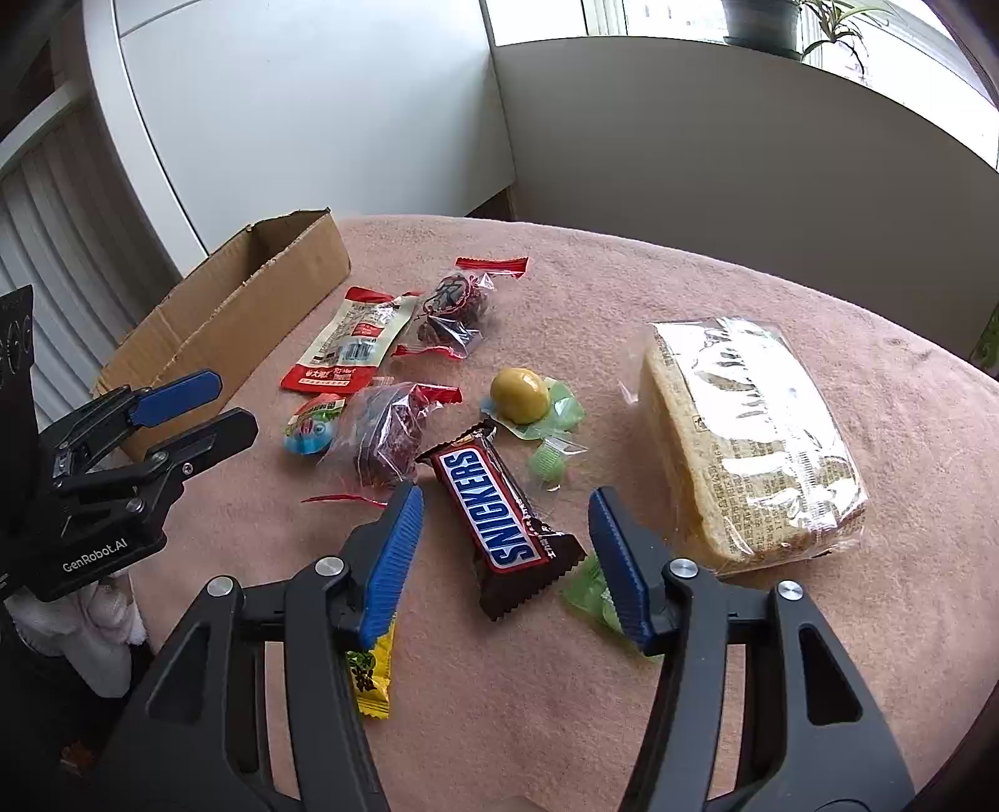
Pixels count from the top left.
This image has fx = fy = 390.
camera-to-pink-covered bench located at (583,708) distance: 9.9 cm
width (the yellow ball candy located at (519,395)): 2.9 cm
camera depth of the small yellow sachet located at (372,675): 10.8 cm
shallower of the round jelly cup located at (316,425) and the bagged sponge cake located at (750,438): the bagged sponge cake
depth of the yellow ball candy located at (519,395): 17.9 cm
